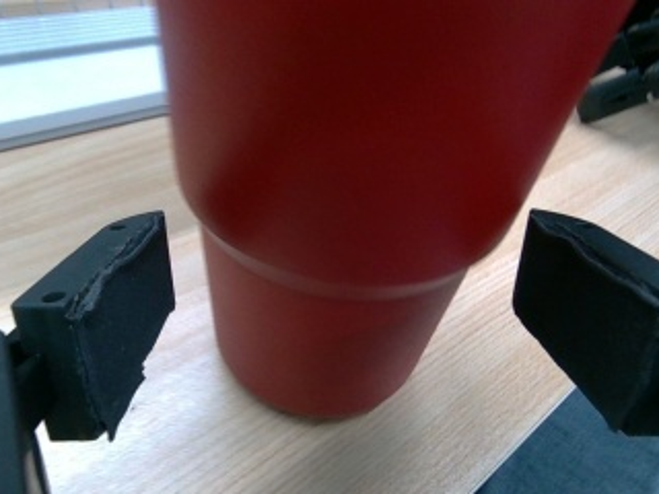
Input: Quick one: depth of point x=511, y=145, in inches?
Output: roughly 2.8 inches
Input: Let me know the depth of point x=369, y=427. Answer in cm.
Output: roughly 14.2 centimetres
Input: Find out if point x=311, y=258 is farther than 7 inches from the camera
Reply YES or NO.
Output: NO
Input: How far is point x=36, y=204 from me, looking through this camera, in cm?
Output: roughly 19.5 centimetres
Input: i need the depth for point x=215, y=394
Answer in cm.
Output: roughly 14.2 centimetres
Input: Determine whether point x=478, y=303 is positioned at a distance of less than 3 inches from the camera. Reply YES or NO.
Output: NO
